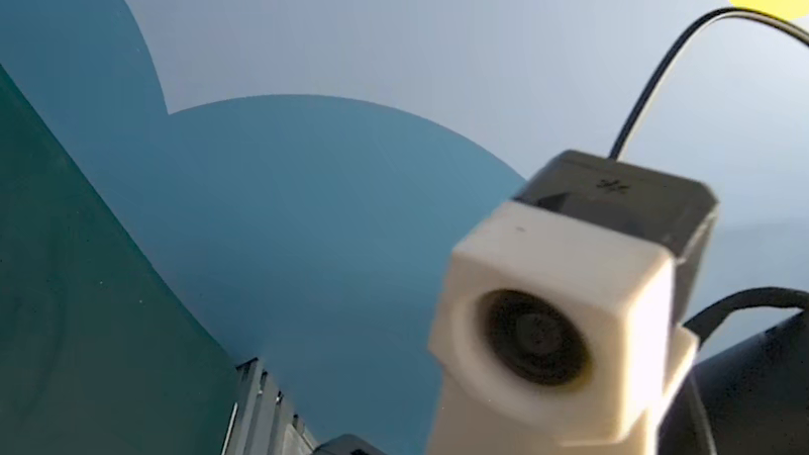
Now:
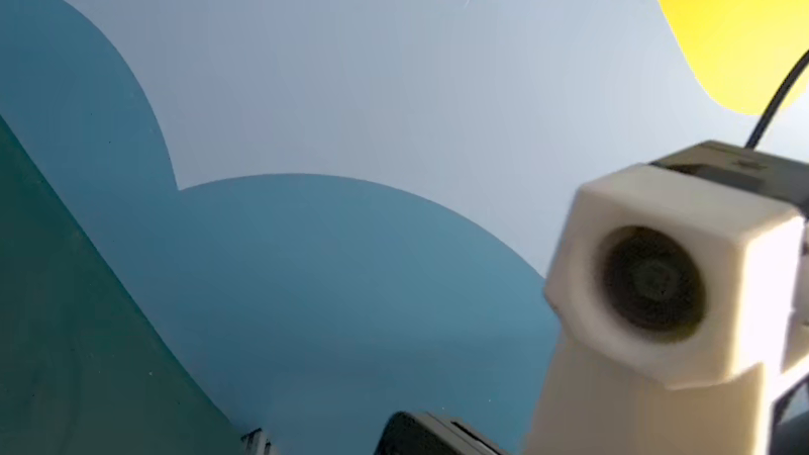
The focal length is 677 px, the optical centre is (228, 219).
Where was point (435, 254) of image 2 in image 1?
[434, 178]
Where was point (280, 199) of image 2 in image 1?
[273, 122]
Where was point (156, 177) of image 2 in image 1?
[144, 99]
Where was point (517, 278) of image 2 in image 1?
hidden
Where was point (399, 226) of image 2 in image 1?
[396, 149]
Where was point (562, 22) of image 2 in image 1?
out of view
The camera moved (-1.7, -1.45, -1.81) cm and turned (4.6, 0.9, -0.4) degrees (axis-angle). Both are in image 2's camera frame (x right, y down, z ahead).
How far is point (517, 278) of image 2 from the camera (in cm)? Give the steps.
Match in image 1: hidden, so can't triangulate
Estimated depth ≈ 61.8 cm
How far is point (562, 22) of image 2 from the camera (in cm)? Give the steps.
Match in image 1: out of view, so can't triangulate
Estimated depth ≈ 54.4 cm
